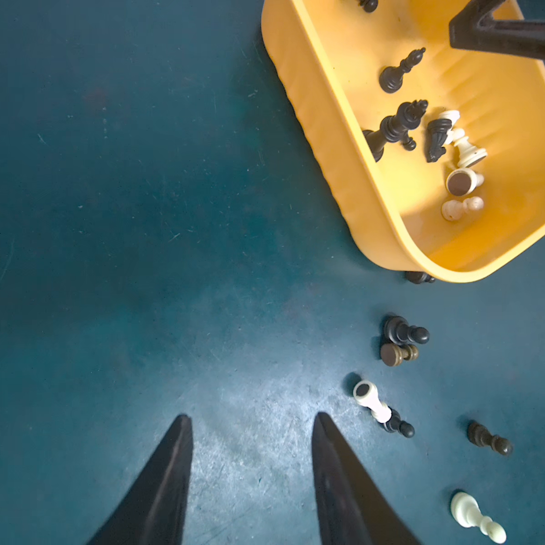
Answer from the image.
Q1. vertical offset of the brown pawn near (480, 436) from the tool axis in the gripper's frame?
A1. 0.133 m down

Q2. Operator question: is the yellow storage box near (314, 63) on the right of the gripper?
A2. yes

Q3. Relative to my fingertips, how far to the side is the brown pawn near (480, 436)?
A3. 0.181 m right

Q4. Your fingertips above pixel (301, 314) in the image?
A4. no

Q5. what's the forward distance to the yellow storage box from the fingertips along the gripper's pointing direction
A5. roughly 0.148 m

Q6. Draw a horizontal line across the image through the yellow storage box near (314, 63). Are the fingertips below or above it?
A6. below

